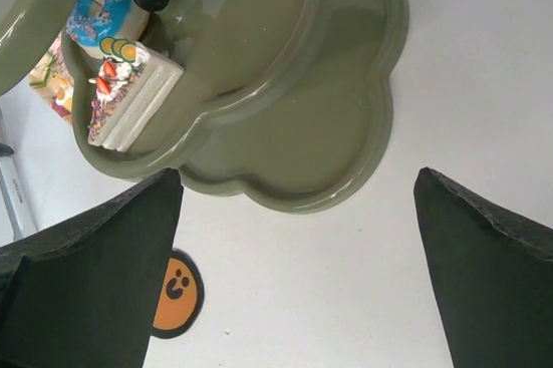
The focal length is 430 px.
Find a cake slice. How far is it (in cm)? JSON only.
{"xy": [137, 77], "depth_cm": 27.1}
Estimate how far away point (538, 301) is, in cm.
7.3
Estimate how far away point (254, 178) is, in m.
0.391
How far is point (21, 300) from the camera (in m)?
0.063
